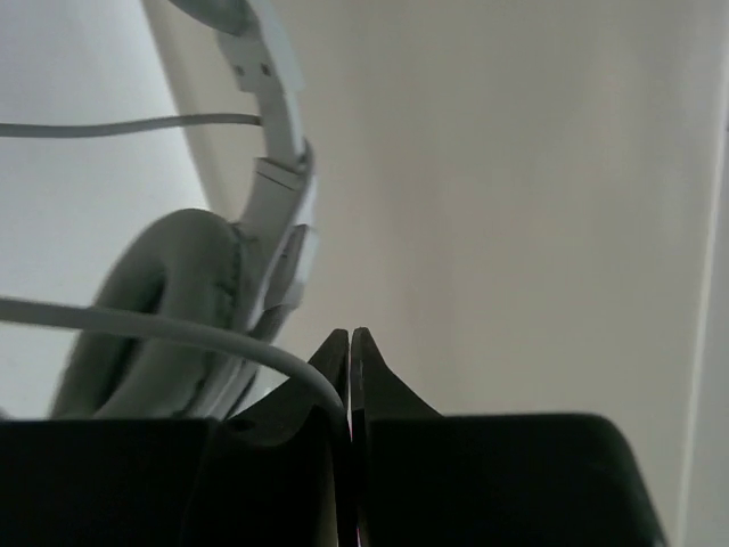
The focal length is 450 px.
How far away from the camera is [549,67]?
39.9cm

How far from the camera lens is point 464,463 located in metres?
0.031

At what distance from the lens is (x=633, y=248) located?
44.6cm

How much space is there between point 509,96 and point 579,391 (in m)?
0.356

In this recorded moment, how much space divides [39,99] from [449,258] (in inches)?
16.61

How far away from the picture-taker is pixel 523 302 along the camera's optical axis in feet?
1.693

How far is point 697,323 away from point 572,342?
0.123 m

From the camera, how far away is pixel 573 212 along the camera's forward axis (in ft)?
1.476

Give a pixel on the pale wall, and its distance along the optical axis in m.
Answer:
(513, 171), 0.452 m

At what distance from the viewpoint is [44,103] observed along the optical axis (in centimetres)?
38.7

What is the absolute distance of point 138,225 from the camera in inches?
18.64

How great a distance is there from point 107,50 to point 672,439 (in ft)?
2.482

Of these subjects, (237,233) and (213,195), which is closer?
(237,233)

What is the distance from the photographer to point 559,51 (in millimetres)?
391

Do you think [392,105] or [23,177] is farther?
[392,105]

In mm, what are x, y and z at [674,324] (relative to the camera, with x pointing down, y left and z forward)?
(50, -323, 467)

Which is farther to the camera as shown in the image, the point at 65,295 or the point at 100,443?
the point at 65,295

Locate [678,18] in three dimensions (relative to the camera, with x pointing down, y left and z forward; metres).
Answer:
(-0.205, -0.248, 0.355)
